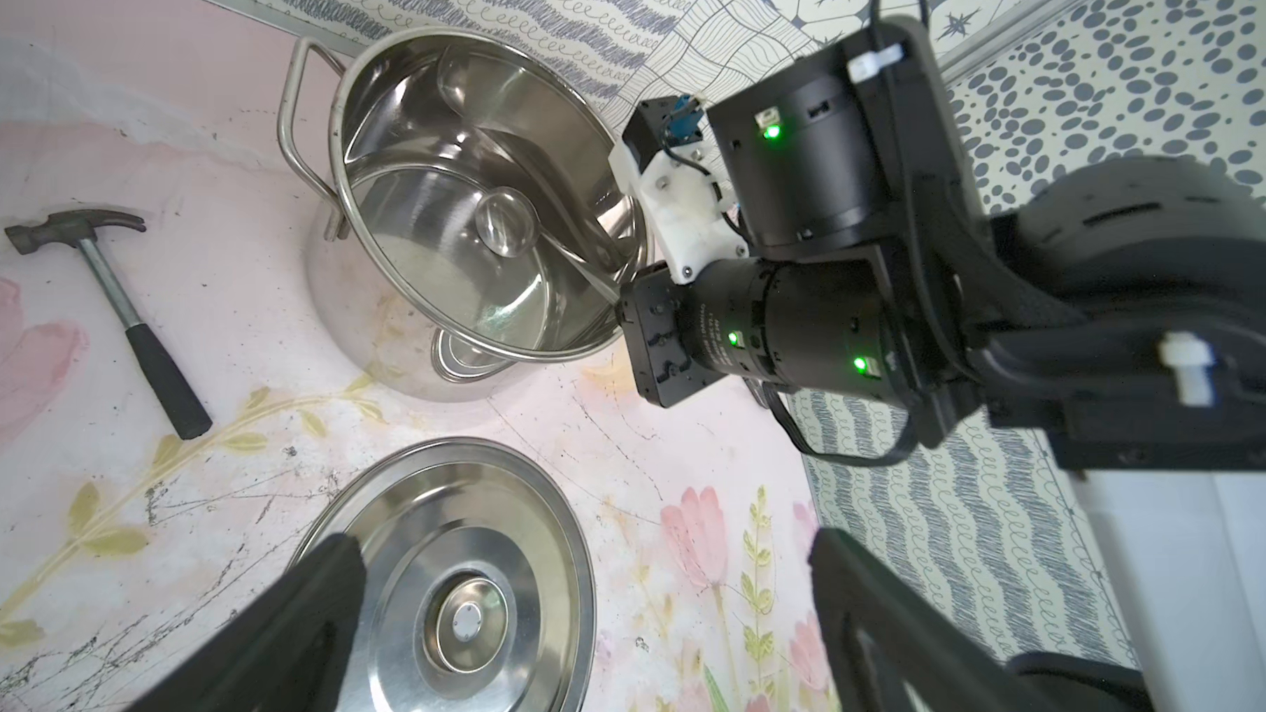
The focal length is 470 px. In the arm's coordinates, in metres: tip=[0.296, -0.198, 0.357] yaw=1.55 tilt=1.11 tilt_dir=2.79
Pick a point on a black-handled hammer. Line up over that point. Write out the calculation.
Black-handled hammer: pixel (70, 227)
Going straight down, the gripper lands at: (324, 585)
Error right in the image ≈ -0.210 m
Error up in the image ≈ 0.194 m
Image right, in the arm's axes = (cos(yaw), sin(yaw)) = (cos(1.55), sin(1.55)) = (0.021, 1.000)
Image up, in the arm's axes = (-sin(yaw), cos(yaw)) = (-1.000, 0.021)
Move = error right * image right + error up * image up = -0.210 * (0.021, 1.000) + 0.194 * (-1.000, 0.021) = (-0.198, -0.206) m
Goal = tip + move = (0.296, -0.198) + (-0.198, -0.206) = (0.098, -0.404) m
Distance to move = sqrt((-0.198)^2 + (-0.206)^2) = 0.286 m
Lined up before the move (within 0.02 m)? 0.286 >= 0.02, so no
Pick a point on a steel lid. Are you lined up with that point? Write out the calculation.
Steel lid: pixel (475, 624)
Going straight down, the gripper lands at: (324, 585)
Error right in the image ≈ 0.112 m
Error up in the image ≈ -0.024 m
Image right, in the arm's axes = (cos(yaw), sin(yaw)) = (cos(1.55), sin(1.55)) = (0.021, 1.000)
Image up, in the arm's axes = (-sin(yaw), cos(yaw)) = (-1.000, 0.021)
Move = error right * image right + error up * image up = 0.112 * (0.021, 1.000) + (-0.024) * (-1.000, 0.021) = (0.026, 0.111) m
Goal = tip + move = (0.296, -0.198) + (0.026, 0.111) = (0.322, -0.087) m
Distance to move = sqrt(0.026^2 + 0.111^2) = 0.114 m
Lined up (within 0.02 m)? 0.114 >= 0.02, so no
